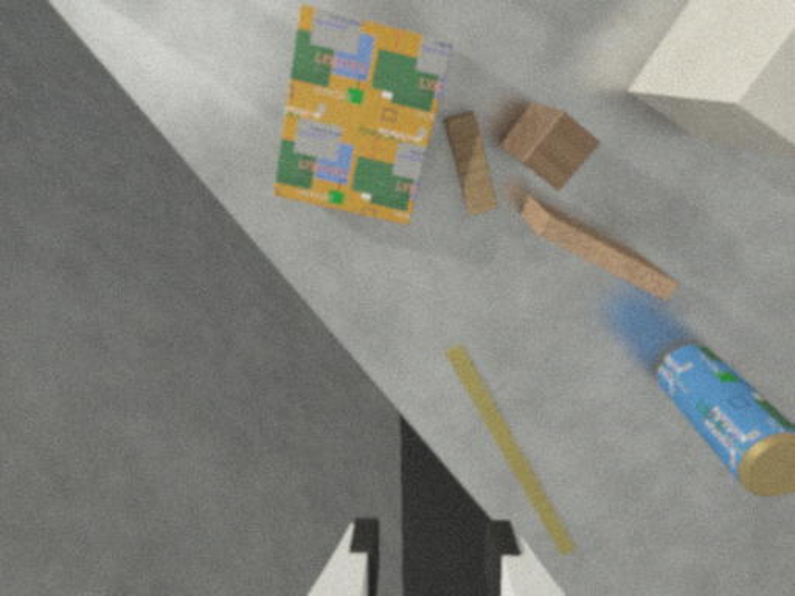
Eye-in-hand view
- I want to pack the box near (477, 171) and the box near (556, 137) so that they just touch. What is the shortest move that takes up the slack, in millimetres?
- About 13 mm.
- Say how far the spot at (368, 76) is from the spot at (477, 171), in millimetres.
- About 101 mm.
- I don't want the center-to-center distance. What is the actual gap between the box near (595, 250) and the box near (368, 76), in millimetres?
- About 85 mm.
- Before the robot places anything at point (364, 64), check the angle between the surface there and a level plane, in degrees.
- About 0 degrees.
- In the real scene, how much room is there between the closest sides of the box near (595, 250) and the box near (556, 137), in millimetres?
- About 20 mm.
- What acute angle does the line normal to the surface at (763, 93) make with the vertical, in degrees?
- About 0 degrees.
